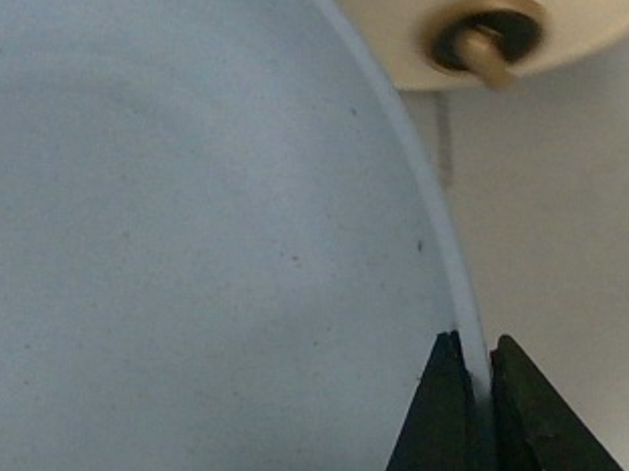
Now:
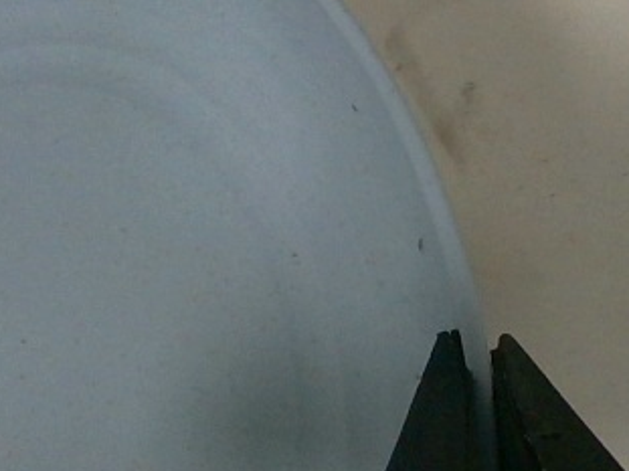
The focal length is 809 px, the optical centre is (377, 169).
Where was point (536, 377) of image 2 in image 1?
on the gripper
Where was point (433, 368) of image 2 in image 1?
on the gripper
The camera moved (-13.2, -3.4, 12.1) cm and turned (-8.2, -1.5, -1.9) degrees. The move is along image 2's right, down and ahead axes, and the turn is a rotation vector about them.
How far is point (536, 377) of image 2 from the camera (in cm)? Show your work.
In image 1: it moves with the camera, so can't triangulate
Estimated depth: about 8.7 cm
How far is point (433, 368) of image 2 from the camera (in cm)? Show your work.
In image 1: it moves with the camera, so can't triangulate
Estimated depth: about 8.9 cm
